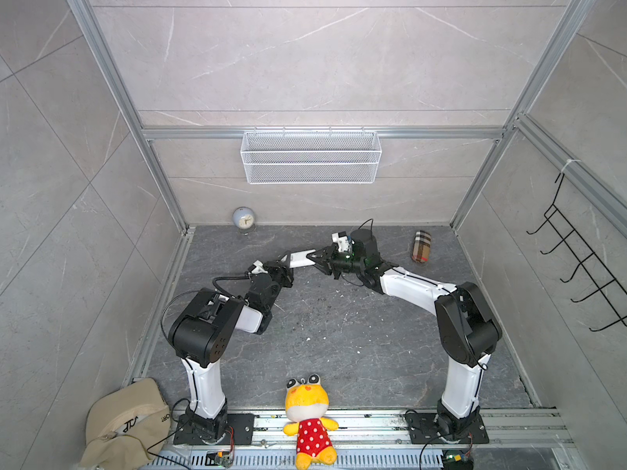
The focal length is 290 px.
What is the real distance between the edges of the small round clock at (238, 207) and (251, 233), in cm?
11.8
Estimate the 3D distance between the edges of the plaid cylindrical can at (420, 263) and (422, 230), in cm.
15.4
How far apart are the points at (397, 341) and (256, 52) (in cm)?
93.7
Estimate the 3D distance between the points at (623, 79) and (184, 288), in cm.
102.4
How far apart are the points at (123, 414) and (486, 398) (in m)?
1.000
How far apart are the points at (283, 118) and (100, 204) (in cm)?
58.7
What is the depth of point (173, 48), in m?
0.762
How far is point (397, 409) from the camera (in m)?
0.797
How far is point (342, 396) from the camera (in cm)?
80.7
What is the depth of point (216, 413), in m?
0.646
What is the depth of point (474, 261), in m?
1.160
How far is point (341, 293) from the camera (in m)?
1.017
